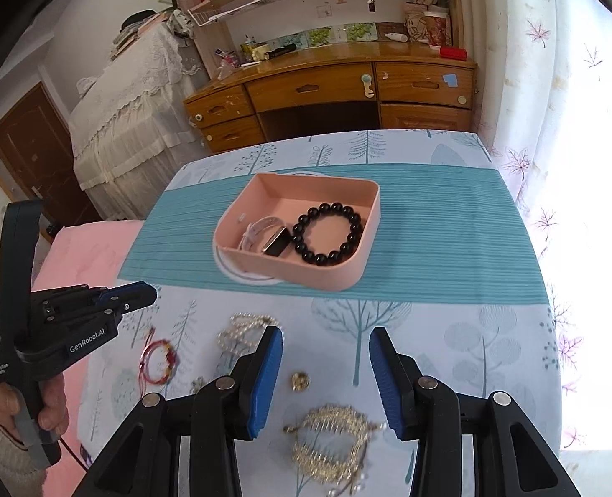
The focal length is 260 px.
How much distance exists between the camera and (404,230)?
0.946 feet

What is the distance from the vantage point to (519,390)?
14.5 centimetres

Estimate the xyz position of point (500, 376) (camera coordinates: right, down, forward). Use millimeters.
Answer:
(176, 113, 161)

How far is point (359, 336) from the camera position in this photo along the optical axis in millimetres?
229

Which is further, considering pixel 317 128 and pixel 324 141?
pixel 317 128

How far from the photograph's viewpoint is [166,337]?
288mm

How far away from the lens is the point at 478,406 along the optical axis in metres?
0.058

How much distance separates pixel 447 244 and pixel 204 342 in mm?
302

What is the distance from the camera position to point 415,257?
0.263 meters

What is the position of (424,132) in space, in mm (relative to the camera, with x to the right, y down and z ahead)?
(217, -225, 413)

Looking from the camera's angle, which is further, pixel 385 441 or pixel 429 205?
pixel 429 205

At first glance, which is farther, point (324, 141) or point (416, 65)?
point (416, 65)

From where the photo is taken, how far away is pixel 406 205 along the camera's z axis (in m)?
0.311

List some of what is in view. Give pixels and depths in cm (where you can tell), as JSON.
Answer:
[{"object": "small gold ring", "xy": [300, 381]}, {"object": "bright curtain", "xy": [565, 110]}, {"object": "white band watch", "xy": [268, 235]}, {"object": "wooden desk", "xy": [335, 94], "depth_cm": 81.4}, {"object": "lace-covered bed", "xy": [126, 123]}, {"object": "pink box", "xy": [322, 272], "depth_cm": 23.7}]

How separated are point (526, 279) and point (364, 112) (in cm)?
84.8

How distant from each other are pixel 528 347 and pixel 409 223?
7.88 inches

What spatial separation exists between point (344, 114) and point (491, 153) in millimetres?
561

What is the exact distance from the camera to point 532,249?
223 millimetres
